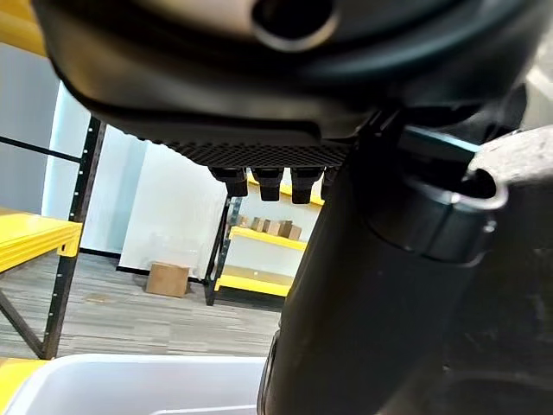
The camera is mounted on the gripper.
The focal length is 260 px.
### quick check: the surface at (x=116, y=345) or the surface at (x=101, y=106) closer to cam? Reply in plain English.
The surface at (x=101, y=106) is the nearer one.

### Compute the norm of the vector from the surface at (x=321, y=340) to the surface at (x=101, y=106). Reply in plain English.
83mm or so.

### Checking: how far is the surface at (x=335, y=160) from my camera right now? Reply in plain English.
Close to 81mm.

